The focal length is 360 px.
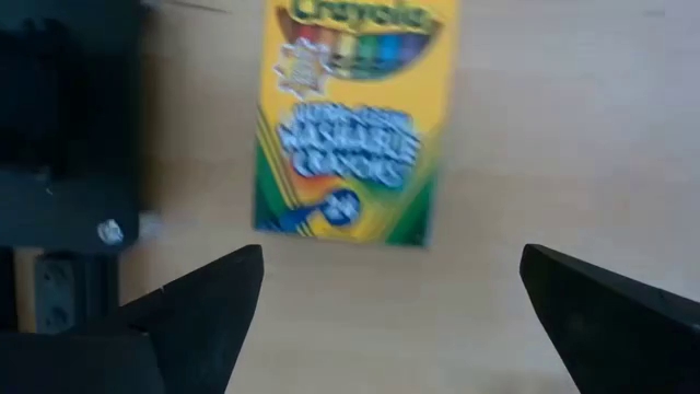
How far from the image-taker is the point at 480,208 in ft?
0.55

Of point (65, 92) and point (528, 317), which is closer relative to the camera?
point (65, 92)

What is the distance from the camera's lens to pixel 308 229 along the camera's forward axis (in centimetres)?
14.5

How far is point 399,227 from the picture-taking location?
0.467ft

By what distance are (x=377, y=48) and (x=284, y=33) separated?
37 millimetres

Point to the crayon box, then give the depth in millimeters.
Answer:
[353, 115], 138 millimeters

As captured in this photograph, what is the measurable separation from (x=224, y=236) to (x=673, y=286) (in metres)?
0.22

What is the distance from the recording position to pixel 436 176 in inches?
6.58

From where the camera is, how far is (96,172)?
0.491 feet

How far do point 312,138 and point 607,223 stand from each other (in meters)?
0.14

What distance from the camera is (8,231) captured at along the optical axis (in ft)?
0.51

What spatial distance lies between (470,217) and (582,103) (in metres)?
0.07

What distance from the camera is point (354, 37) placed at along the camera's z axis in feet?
0.44

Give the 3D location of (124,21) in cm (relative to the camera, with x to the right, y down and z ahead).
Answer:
(-9.5, -7.4, 14.5)

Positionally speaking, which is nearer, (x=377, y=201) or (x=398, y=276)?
(x=377, y=201)

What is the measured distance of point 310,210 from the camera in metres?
0.14

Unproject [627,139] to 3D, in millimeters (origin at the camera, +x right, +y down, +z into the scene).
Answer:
(125, -28, 159)

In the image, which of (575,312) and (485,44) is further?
(485,44)
